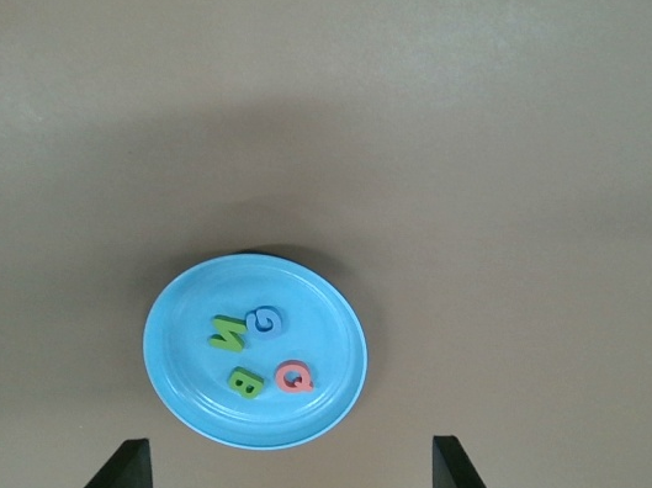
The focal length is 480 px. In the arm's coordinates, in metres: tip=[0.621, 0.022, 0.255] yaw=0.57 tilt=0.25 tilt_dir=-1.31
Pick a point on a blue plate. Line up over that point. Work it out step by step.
Blue plate: at (255, 346)
Where the gripper would land: (330, 237)
Offset right in the image ≈ -0.069 m
Offset up in the image ≈ -0.104 m
Image right, in the arm's axes = (cos(yaw), sin(yaw)) = (cos(0.57), sin(0.57)) = (0.842, 0.540)
Image up, in the arm's axes = (-sin(yaw), cos(yaw)) = (-0.540, 0.842)
Move = offset right × image right + offset up × image up = -0.069 × (0.842, 0.540) + (-0.104) × (-0.540, 0.842) = (-0.002, -0.125) m
Target = tip + move = (0.621, 0.022) + (-0.002, -0.125) = (0.619, -0.103) m
Distance to move = √((-0.002)² + (-0.125)²) = 0.125 m
Lined up before moving (within 0.02 m)? 0.125 ≥ 0.02, so no
